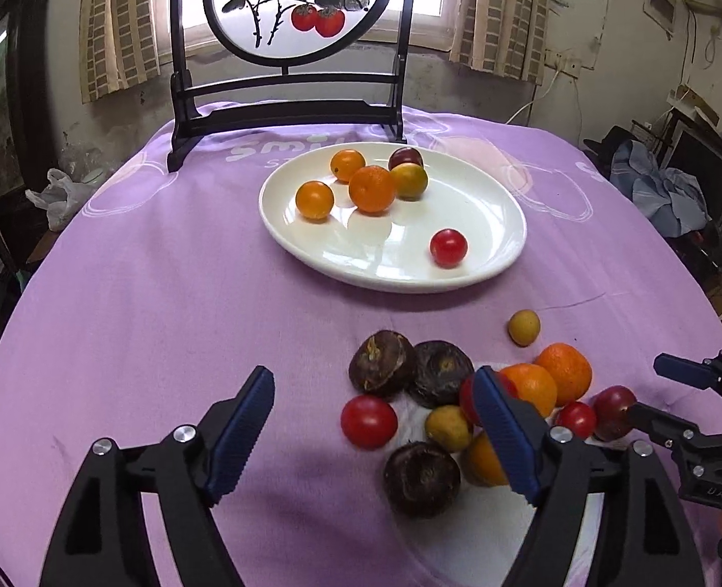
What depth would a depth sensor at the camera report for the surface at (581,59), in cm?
74.8 centimetres

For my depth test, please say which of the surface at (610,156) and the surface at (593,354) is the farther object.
the surface at (610,156)

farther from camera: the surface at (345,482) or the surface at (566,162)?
the surface at (566,162)

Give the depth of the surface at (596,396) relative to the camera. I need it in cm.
17.4 centimetres

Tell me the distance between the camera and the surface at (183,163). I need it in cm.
39.9 centimetres

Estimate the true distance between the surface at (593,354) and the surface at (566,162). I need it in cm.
42.2 centimetres

